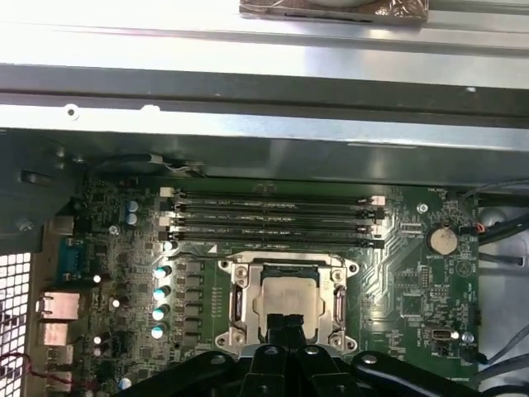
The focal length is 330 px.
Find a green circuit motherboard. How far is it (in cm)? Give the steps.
Location: (401, 241)
Edge pixels: (98, 285), (477, 276)
Span in the image = sqrt((477 - 98)^2 + (285 - 276)^2) = 379 px
Physical span ≈ 27.9 cm
Depth = focal length * physical span / span in the image = 330 * 27.9 / 379 = 24.3 cm
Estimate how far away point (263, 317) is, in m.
0.229
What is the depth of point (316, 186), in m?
0.242
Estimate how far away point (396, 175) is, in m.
0.212
